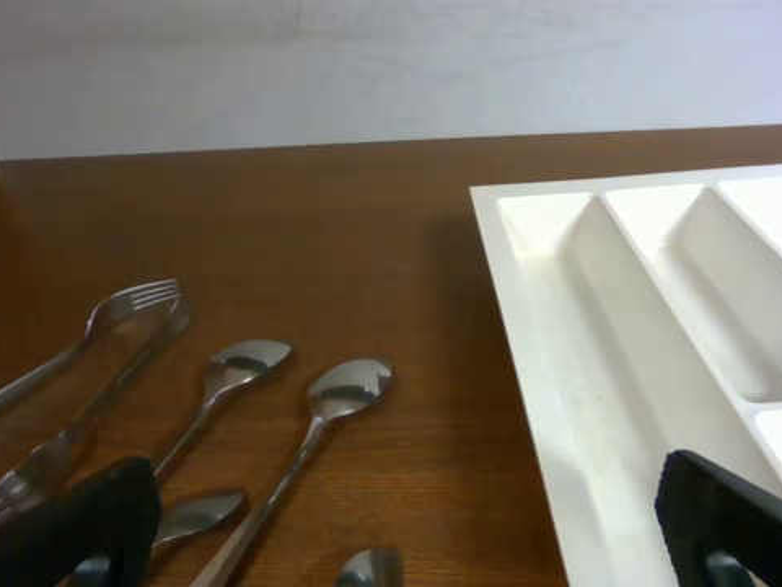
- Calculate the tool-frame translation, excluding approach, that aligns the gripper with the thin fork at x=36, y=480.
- Shift 20.2 cm to the left and 14.2 cm down.
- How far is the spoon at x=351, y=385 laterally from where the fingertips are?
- It comes to 3.7 cm to the left.
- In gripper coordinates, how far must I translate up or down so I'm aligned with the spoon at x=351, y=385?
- The gripper's vertical error to the spoon at x=351, y=385, expressed in its own frame, is 11.7 cm down.
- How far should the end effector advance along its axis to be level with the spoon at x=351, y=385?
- About 19.2 cm, forward only.
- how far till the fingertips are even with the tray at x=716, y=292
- 25.8 cm forward.
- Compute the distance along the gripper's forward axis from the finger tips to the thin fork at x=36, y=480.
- I'd say 13.8 cm.
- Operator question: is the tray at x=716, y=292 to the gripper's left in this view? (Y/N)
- N
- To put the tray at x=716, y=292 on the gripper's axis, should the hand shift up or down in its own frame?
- To aim directly at the tray at x=716, y=292, the end effector must shift, in its own frame, down.
